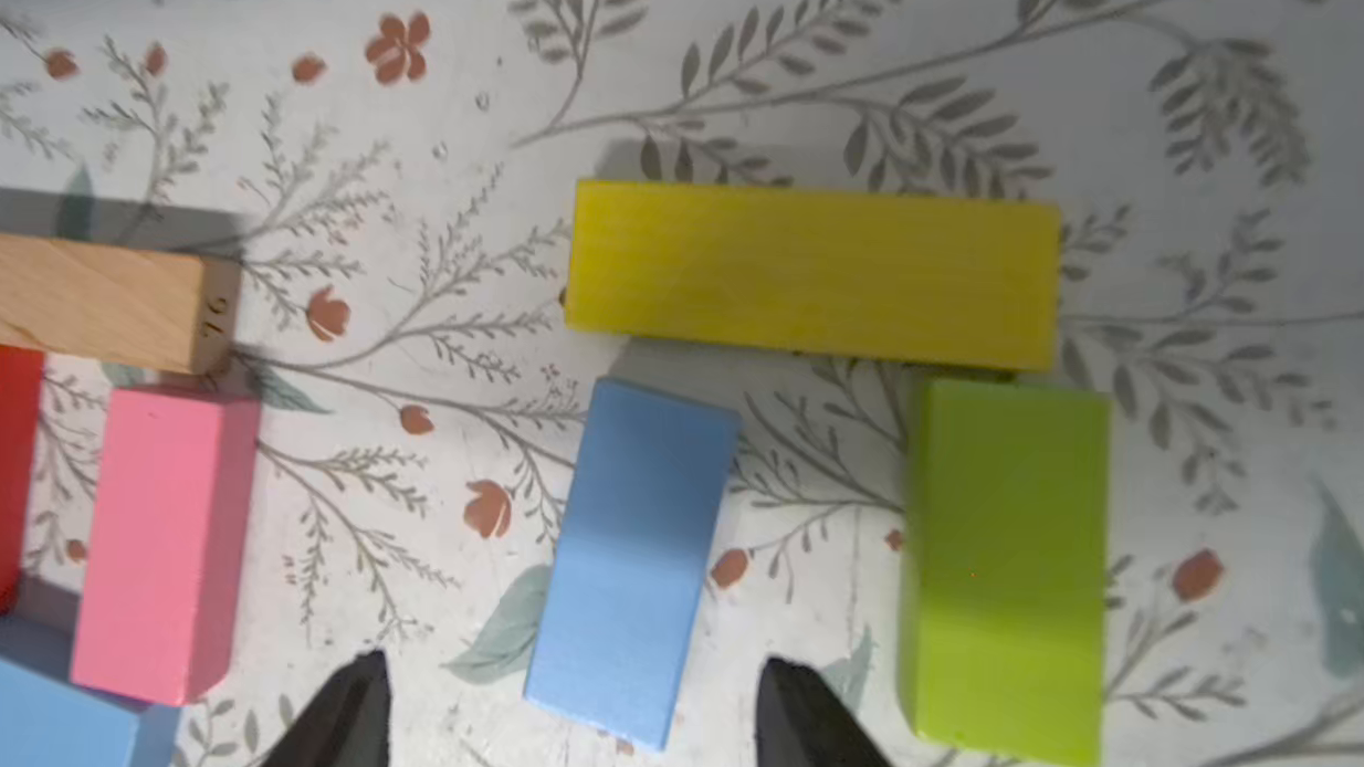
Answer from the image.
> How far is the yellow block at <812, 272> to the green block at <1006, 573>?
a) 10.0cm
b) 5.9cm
b)
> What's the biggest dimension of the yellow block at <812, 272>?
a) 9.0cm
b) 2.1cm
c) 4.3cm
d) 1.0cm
a)
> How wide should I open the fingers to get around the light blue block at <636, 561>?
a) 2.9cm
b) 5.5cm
a)
